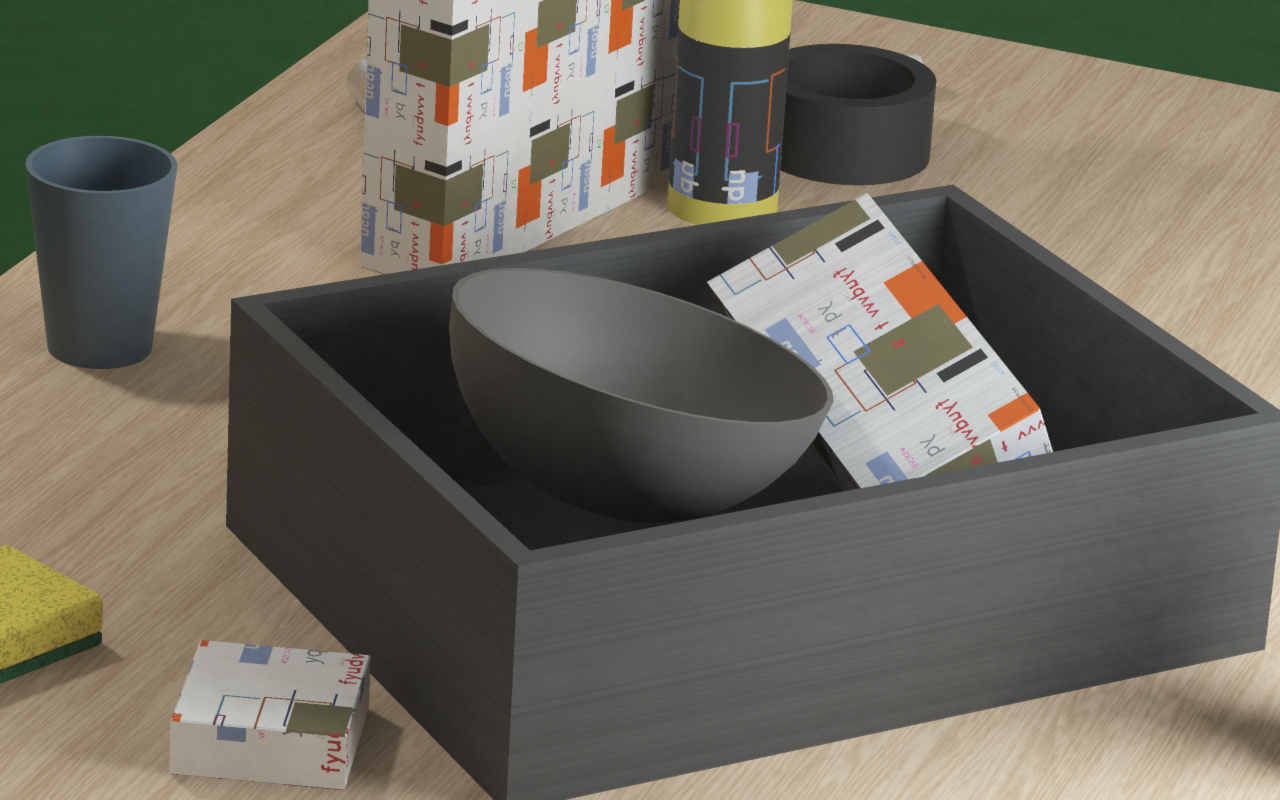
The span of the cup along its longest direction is 0.12 m.
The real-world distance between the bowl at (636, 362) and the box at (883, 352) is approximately 0.12 m.
